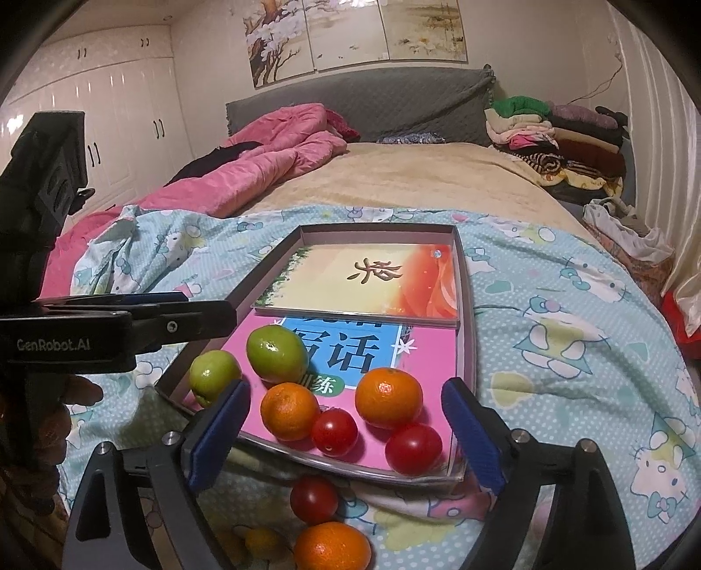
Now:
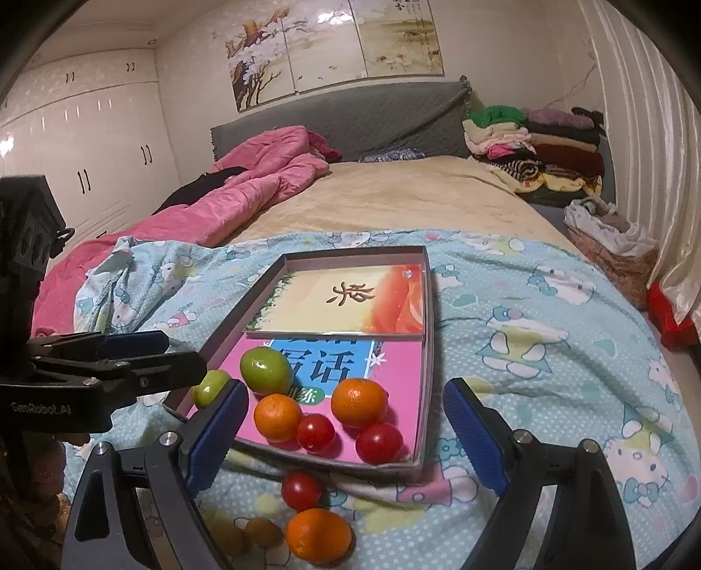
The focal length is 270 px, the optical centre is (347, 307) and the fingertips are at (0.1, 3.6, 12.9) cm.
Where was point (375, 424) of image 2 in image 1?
[409, 425]
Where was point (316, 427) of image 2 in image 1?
[336, 426]
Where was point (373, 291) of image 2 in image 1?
[400, 270]
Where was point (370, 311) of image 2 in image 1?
[397, 292]
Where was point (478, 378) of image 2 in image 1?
[518, 374]
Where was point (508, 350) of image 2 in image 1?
[548, 346]
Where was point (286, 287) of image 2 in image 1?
[302, 261]
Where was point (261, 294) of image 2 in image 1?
[274, 268]
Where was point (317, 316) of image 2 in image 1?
[336, 294]
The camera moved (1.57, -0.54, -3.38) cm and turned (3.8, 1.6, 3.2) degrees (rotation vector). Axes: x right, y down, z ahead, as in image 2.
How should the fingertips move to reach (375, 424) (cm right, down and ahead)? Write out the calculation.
Same point in image 1: (409, 425)
Lens distortion: too large to triangulate
Depth ≈ 16.3 cm
Right of the camera ≈ 1.8 cm
Down from the camera ≈ 7.6 cm
From the fingertips = (right, down, depth) − fingertips = (1.8, 7.6, 16.3) − (0.1, 3.6, 12.9) = (1.7, 4.0, 3.4) cm
If I closed now, would that point be between the fingertips? no
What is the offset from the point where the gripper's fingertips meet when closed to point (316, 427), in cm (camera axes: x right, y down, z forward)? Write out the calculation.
Same point in image 1: (336, 426)
Lens distortion: too large to triangulate
Depth ≈ 17.0 cm
Right of the camera ≈ -2.1 cm
Down from the camera ≈ 8.2 cm
From the fingertips = (right, down, depth) − fingertips = (-2.1, 8.2, 17.0) − (0.1, 3.6, 12.9) = (-2.2, 4.6, 4.1) cm
If I closed now, would that point be between the fingertips? no
